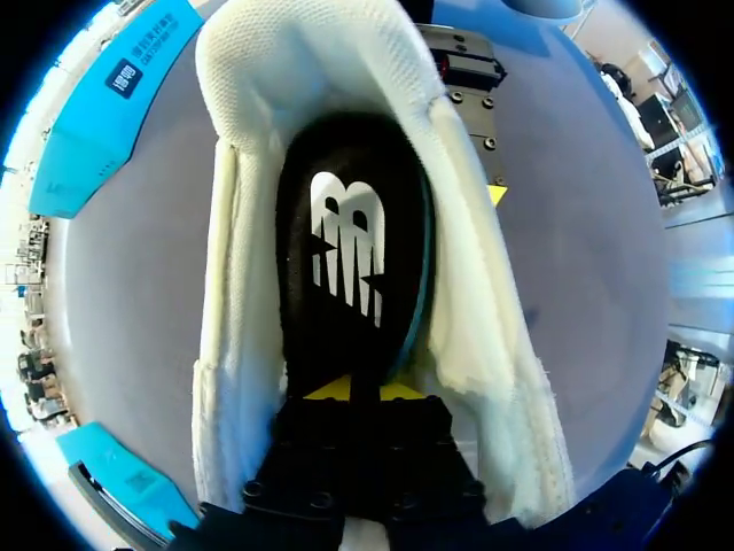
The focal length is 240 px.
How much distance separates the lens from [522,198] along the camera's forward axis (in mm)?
126

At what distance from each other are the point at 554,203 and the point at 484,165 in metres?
0.097

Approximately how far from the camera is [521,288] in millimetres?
125

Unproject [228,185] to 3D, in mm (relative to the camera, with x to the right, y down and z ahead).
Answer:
(-32, -23, 48)

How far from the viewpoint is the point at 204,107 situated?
0.147m

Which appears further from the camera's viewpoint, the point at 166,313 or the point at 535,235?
the point at 166,313

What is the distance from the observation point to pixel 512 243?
126 millimetres

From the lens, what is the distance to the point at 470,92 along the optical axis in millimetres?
72

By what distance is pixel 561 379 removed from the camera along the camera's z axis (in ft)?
0.396

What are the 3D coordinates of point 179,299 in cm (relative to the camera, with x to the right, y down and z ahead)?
(-14.1, 1.4, 14.5)

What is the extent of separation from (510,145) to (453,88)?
0.084m

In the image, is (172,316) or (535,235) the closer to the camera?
(535,235)

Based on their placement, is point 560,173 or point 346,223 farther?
point 560,173

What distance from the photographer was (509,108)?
0.413 ft

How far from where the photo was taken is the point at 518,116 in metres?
0.125

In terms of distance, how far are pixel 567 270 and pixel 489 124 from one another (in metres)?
0.113

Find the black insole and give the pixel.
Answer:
(357, 254)

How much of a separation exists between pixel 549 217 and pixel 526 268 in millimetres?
42
